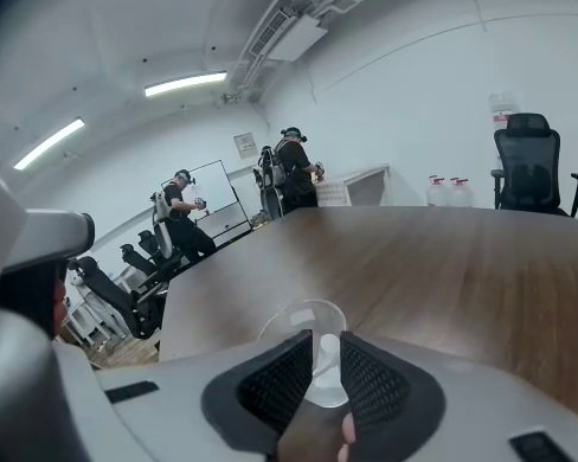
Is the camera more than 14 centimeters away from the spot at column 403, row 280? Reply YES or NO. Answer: YES
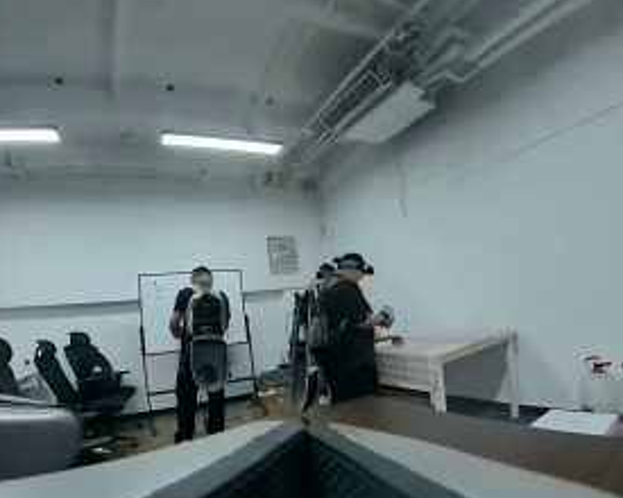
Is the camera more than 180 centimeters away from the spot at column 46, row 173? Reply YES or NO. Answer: YES
